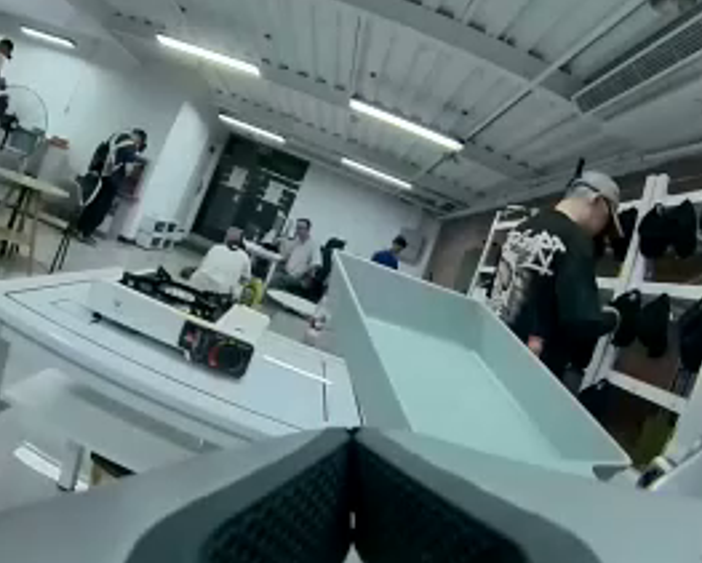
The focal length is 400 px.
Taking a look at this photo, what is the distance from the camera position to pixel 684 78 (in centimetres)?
167.0

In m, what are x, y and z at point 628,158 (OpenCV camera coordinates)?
(2.149, -0.905, 2.675)

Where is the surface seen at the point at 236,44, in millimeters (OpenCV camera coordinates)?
(-1315, -2697, 4034)

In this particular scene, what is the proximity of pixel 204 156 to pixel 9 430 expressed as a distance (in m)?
4.118

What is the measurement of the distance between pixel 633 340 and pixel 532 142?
9.545ft

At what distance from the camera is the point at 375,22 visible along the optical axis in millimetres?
2824

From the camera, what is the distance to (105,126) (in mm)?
4392

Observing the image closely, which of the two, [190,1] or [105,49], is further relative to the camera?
[105,49]

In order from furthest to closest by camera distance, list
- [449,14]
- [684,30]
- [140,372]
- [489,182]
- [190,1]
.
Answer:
[489,182] → [190,1] → [449,14] → [684,30] → [140,372]

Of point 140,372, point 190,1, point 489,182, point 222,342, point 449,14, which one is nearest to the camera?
point 140,372

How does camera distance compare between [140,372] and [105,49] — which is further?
[105,49]

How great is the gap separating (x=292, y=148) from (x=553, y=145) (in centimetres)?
306.9

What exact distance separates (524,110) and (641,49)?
1434 mm

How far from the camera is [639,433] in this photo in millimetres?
1727

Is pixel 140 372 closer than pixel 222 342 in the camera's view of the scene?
Yes

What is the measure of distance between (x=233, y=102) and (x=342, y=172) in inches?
65.27

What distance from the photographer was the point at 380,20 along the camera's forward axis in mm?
2438

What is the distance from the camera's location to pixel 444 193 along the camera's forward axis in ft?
15.673

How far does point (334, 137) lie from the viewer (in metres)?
4.699

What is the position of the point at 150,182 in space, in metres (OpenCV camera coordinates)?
(-2.435, -1.169, 4.493)

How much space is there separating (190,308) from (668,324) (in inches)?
69.38

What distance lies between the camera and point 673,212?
145.5cm

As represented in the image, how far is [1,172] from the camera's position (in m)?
2.469
